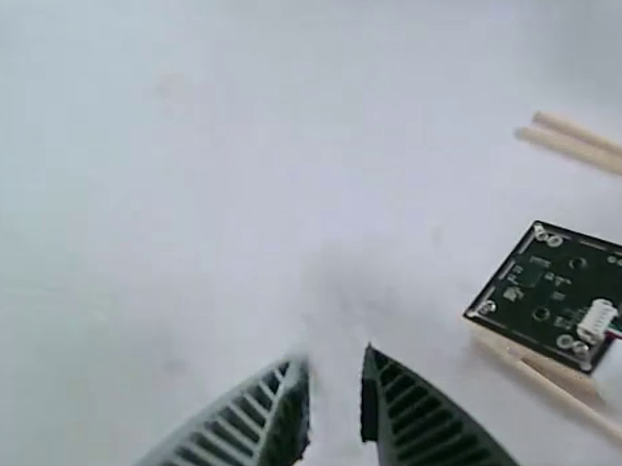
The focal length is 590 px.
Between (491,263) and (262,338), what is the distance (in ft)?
0.406

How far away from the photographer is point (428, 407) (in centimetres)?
10.9

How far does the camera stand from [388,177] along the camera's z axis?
337 mm

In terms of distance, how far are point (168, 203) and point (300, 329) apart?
4.54 inches

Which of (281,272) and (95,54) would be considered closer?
(281,272)

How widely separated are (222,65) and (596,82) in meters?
0.233

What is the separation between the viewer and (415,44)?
381mm

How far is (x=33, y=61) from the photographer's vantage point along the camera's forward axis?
17.27 inches

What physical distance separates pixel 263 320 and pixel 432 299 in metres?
0.088

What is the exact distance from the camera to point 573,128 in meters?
0.330

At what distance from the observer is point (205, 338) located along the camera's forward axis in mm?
310

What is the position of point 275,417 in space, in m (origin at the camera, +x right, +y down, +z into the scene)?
(-0.007, 0.034, 0.109)

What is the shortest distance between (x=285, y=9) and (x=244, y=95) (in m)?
0.077

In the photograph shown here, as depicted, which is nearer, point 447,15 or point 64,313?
point 64,313

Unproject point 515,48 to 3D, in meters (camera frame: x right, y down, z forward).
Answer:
(0.125, -0.113, 0.364)

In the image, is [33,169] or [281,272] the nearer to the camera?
[281,272]

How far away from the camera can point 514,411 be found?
0.868 ft

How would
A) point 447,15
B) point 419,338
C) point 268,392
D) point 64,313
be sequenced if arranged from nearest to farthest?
1. point 268,392
2. point 419,338
3. point 64,313
4. point 447,15

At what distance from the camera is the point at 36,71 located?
1.419 ft

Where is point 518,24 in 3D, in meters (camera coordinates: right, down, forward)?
(0.130, -0.131, 0.373)

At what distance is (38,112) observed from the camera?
1.353ft

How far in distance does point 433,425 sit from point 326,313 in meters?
0.201

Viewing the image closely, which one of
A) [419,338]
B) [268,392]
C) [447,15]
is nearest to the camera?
[268,392]
